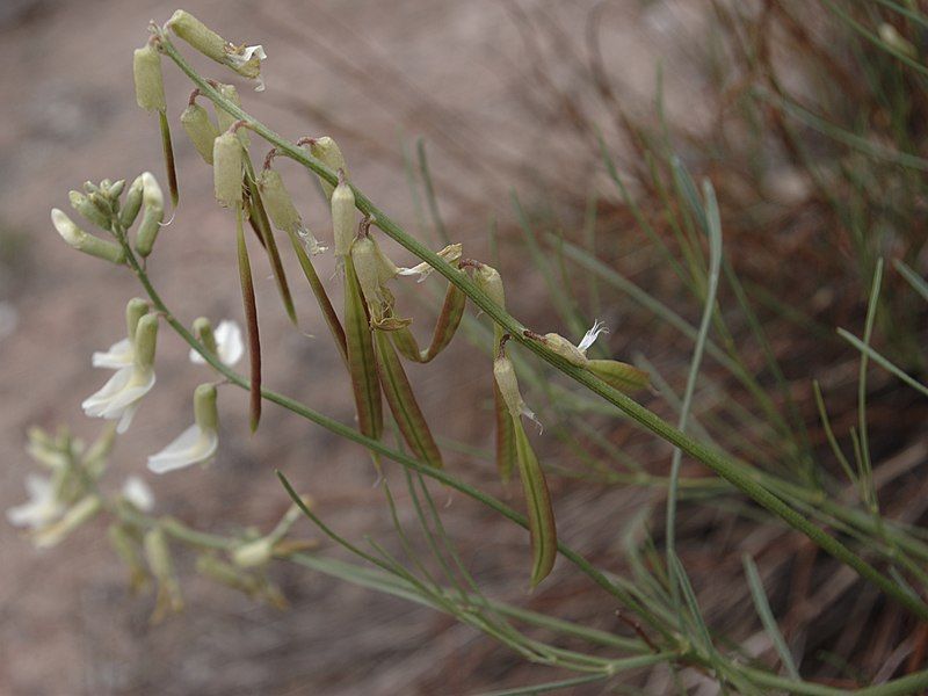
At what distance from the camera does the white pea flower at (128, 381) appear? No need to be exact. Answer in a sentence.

In this image, the depth of the white pea flower at (128, 381) is roughly 184 millimetres.

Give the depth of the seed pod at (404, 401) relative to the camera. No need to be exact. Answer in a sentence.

By my estimate, the seed pod at (404, 401) is 165 millimetres from the camera.

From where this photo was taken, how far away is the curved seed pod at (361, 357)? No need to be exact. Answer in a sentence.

The camera is separated from the curved seed pod at (361, 357) by 160 millimetres.

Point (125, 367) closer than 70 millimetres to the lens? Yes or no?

no

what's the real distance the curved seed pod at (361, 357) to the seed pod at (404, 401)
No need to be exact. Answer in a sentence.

The vector from the curved seed pod at (361, 357) to the seed pod at (404, 401) has a length of 8 millimetres.

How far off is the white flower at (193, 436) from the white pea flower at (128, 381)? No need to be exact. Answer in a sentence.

The straight-line distance between the white pea flower at (128, 381) and the white flower at (193, 436) is 11 millimetres.

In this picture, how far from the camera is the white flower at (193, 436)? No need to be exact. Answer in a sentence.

Measured from the camera, the white flower at (193, 436) is 187 millimetres away.

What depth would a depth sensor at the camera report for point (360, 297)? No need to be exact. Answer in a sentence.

The range from the camera to point (360, 297) is 156 millimetres.

